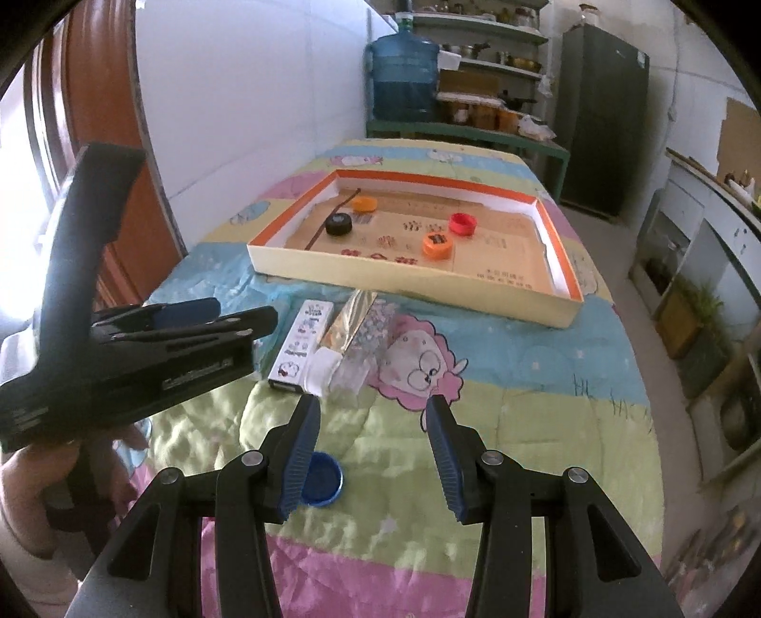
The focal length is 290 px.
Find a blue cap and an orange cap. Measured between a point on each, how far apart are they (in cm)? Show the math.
Blue cap: pixel (323, 483), depth ~ 14.1 cm
Orange cap: pixel (437, 245), depth ~ 26.9 cm
Gap in the image plane ~ 18.4 cm
Depth gap = 26.9 - 14.1 = 12.8 cm
Distance = sqrt(gap in the image plane**2 + depth gap**2) = sqrt(18.4**2 + 12.8**2) = 22.4 cm
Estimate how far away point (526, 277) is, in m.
0.259
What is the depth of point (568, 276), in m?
0.224
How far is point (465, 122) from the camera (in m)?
0.911
